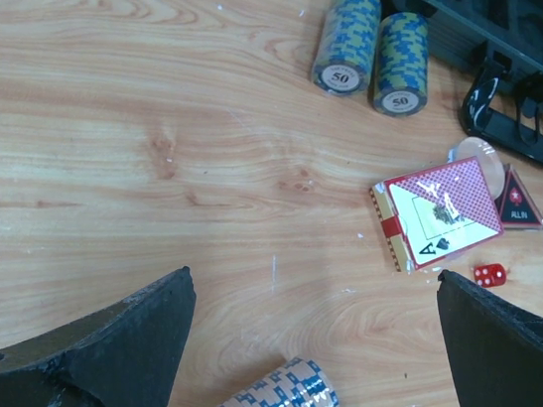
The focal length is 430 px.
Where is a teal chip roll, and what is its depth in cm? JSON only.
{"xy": [341, 69], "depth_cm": 29.3}
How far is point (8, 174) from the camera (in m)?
0.21
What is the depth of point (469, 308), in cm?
12.0
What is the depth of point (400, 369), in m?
0.29
